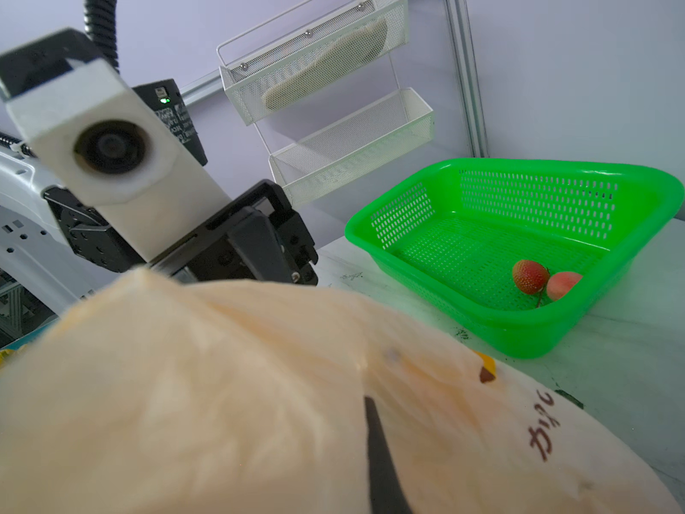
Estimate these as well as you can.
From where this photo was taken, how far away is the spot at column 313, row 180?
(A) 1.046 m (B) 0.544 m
B
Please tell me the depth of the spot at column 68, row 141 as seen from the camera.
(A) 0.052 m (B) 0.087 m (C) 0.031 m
B
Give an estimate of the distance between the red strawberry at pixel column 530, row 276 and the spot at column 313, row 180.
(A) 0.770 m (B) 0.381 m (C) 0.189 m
B
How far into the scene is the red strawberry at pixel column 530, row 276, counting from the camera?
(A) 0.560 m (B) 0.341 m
B
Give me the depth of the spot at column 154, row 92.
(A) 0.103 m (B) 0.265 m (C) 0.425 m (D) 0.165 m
D
